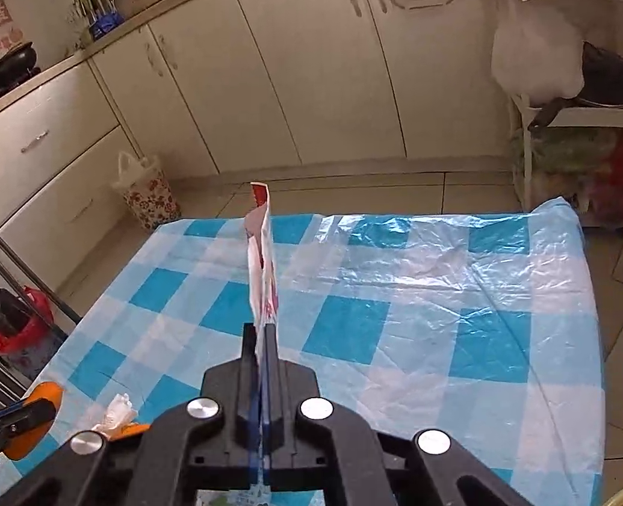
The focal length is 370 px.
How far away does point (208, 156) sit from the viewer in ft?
4.44

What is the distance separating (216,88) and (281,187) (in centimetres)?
42.3

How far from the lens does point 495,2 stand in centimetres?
65.3

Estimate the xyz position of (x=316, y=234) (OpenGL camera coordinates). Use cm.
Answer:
(0.5, 1.8, -36.6)

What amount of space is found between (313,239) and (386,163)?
0.85m

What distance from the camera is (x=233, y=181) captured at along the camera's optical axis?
1410 millimetres

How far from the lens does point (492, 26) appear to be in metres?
0.70

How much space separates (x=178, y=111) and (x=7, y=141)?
2.124 ft

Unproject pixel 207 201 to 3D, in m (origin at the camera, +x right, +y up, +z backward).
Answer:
(-0.406, 0.205, -1.413)

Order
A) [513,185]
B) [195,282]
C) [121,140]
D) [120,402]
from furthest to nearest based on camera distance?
[121,140], [513,185], [195,282], [120,402]

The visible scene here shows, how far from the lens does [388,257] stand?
1.034 ft

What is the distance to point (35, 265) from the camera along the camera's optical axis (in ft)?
3.41

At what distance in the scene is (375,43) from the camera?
866mm

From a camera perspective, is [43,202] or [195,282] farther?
[43,202]

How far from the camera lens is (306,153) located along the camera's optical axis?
3.975 ft

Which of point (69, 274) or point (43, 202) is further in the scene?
point (69, 274)

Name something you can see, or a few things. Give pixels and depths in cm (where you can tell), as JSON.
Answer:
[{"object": "crumpled white tissue", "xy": [116, 411], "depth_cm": 24.0}, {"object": "flat red-and-white snack wrapper", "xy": [260, 258]}]

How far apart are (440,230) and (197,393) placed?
244 mm
